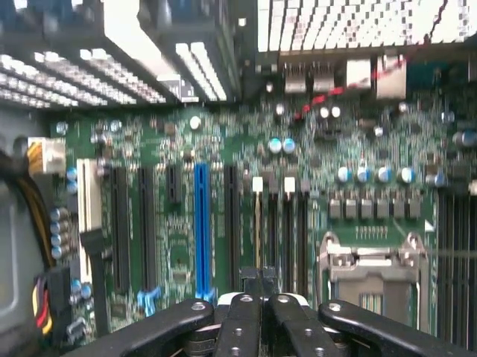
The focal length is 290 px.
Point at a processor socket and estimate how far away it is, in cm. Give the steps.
Position in the image: (384, 280)
Opposite edges: (316, 281), (428, 282)
Size in pixels = sqrt((428 - 316)^2 + (282 - 281)^2) = 112 px
Physical size: about 7.6 cm
Distance = focal length * physical size / size in pixels = 290 * 7.6 / 112 = 19.7 cm
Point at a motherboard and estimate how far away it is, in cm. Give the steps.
Position in the image: (196, 193)
Opposite edges: (53, 220), (435, 211)
Size in pixels = sqrt((435 - 53)^2 + (220 - 211)^2) = 382 px
Physical size: about 26.9 cm
Distance = focal length * physical size / size in pixels = 290 * 26.9 / 382 = 20.4 cm
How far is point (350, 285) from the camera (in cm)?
20.1
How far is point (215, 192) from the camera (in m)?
0.209
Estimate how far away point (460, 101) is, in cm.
19.5
